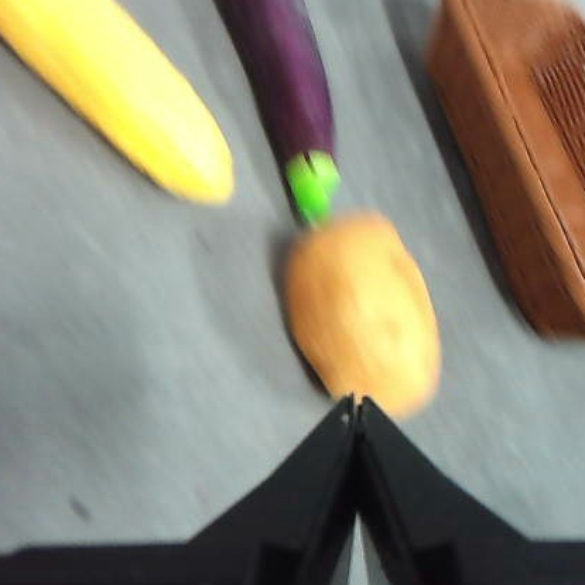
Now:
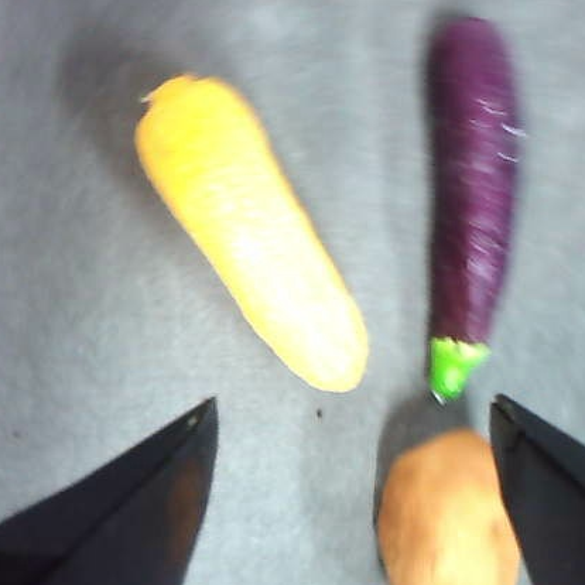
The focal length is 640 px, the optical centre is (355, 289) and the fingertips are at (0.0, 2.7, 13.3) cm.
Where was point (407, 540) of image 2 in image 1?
[324, 303]
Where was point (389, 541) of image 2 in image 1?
[308, 327]
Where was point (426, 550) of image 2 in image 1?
[344, 294]
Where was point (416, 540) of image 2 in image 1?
[332, 294]
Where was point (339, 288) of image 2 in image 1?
[197, 100]
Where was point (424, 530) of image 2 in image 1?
[337, 281]
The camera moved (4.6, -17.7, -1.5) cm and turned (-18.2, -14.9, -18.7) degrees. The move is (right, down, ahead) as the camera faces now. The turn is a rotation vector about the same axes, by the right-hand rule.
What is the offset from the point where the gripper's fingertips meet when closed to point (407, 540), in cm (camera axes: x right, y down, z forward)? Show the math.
Same point in image 1: (324, 303)
Lens distortion: small
With the camera's turn undone = (324, 303) rotated by (18.2, 14.9, 18.7) degrees = (525, 112)
Parallax in y = 112 - 540 = -428 px
Pixels from centre = 112 - 289 = -177 px
Depth = (focal length * move down - pixels from centre * move ahead) / parallax = (640 * (-17.7) - (-177) * (-1.5)) / (-428) = (-11328 - 265.5) / (-428) = -11593.5 / (-428) = 27.1 cm
Right of the camera = (x - centre x) * depth / focal length = (407 - 355) * 27.1 / 640 = 2.2 cm
Down from the camera = (y - centre y) * depth / focal length = (540 - 289) * 27.1 / 640 = 10.6 cm
Offset = (right, down, depth) - fingertips = (2.2, 10.6, 27.1) - (0.0, 2.7, 13.3) = (2.2, 7.9, 13.8) cm
Is that point where the fingertips would close? no
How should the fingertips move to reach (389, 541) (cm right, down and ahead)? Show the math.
Same point in image 1: (308, 327)
Lens distortion: small
With the camera's turn undone = (308, 327) rotated by (18.2, 14.9, 18.7) degrees = (500, 132)
Parallax in y = 132 - 541 = -409 px
Pixels from centre = 132 - 289 = -157 px
Depth = (focal length * move down - pixels from centre * move ahead) / parallax = (640 * (-17.7) - (-157) * (-1.5)) / (-409) = (-11328 - 235.5) / (-409) = -11563.5 / (-409) = 28.3 cm
Right of the camera = (x - centre x) * depth / focal length = (389 - 355) * 28.3 / 640 = 1.5 cm
Down from the camera = (y - centre y) * depth / focal length = (541 - 289) * 28.3 / 640 = 11.1 cm
Offset = (right, down, depth) - fingertips = (1.5, 11.1, 28.3) - (0.0, 2.7, 13.3) = (1.5, 8.4, 15.0) cm
Is that point where the fingertips would close? no
